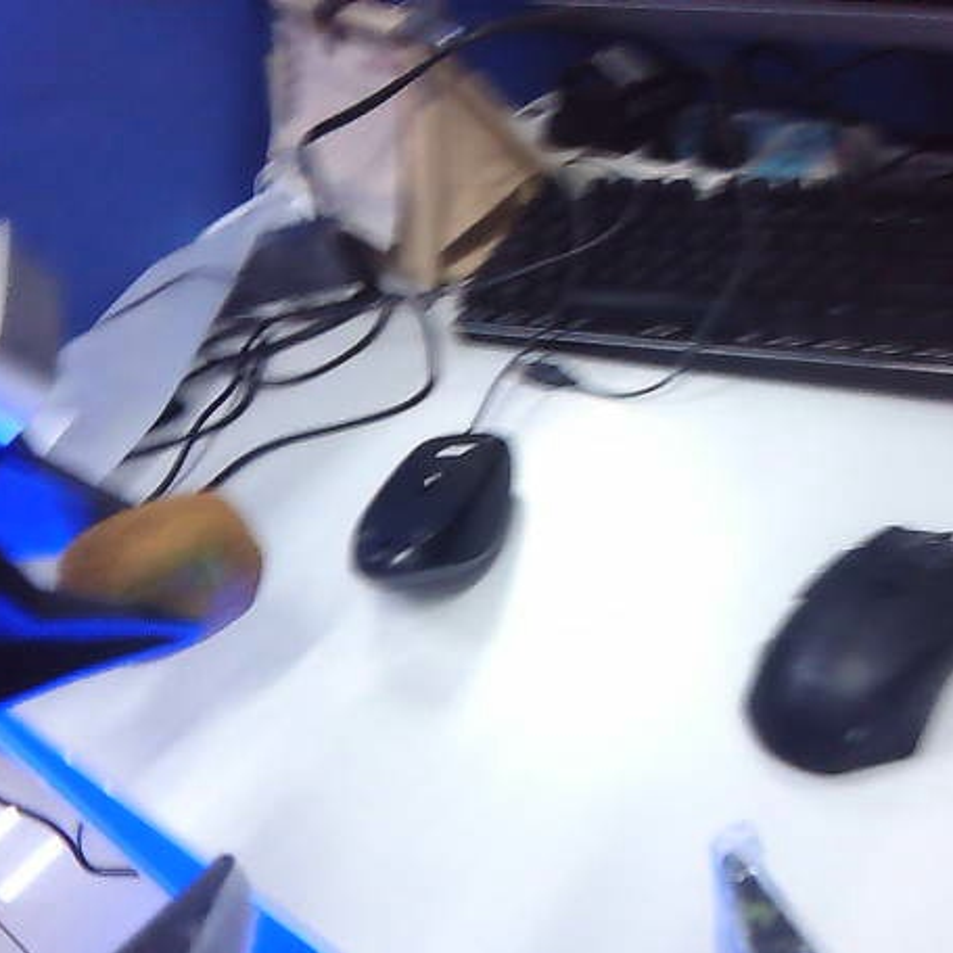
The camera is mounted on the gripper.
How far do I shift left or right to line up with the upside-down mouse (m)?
left by 0.056 meters

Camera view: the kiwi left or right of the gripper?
left

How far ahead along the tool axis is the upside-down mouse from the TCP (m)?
approximately 0.289 meters

